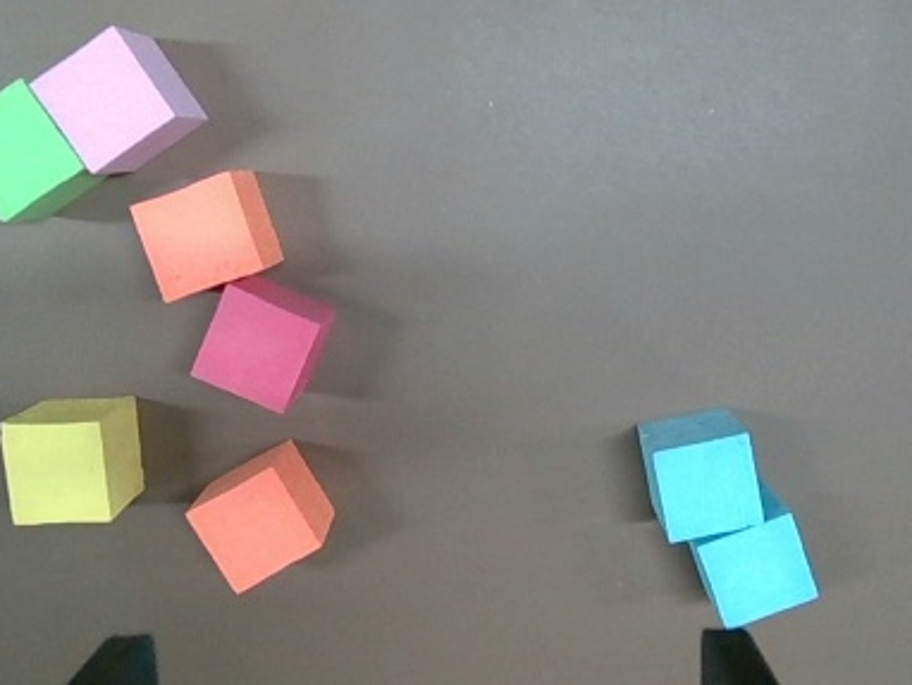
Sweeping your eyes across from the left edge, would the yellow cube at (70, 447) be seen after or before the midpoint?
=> before
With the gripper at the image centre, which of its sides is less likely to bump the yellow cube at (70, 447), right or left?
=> right
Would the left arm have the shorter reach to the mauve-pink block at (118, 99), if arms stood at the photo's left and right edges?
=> yes
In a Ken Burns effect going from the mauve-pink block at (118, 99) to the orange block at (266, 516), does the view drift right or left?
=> right
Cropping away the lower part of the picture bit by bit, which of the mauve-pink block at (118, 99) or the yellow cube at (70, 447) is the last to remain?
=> the mauve-pink block
